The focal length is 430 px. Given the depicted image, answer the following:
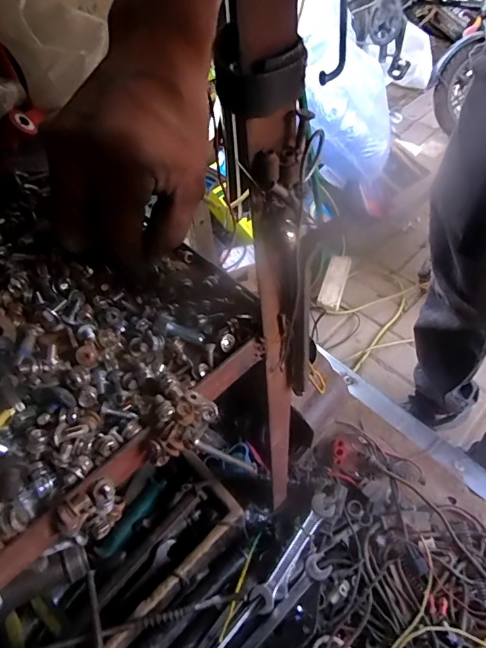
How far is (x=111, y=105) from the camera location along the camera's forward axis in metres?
0.20

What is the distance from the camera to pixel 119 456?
0.20 m

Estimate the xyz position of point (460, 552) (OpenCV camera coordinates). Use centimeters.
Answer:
(28.3, 29.5, 54.5)

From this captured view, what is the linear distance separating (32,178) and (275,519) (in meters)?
0.47

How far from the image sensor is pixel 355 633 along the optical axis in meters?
0.48

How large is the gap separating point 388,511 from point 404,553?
5.4 centimetres

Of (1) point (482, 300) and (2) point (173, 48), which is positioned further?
(1) point (482, 300)

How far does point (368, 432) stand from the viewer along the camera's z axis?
0.65 m

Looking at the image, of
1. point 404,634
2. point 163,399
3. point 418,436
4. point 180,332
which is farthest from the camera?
point 418,436

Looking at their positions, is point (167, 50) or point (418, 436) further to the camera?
point (418, 436)

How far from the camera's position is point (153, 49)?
0.22 m

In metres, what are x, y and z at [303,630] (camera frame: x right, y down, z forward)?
(0.067, 0.333, 0.474)

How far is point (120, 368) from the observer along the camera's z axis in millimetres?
232

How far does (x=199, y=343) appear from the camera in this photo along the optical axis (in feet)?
0.77

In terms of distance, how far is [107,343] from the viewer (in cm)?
23.6

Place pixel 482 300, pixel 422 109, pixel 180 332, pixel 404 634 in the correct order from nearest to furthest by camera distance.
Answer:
pixel 180 332, pixel 404 634, pixel 482 300, pixel 422 109

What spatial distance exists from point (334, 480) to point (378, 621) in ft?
0.54

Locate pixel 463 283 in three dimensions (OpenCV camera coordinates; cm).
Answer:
(30.6, -5.7, 57.3)

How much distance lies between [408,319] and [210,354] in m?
1.04

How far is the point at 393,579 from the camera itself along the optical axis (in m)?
0.52

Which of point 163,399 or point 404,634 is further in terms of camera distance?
point 404,634

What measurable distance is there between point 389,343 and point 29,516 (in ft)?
3.38

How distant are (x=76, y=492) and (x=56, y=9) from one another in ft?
0.96
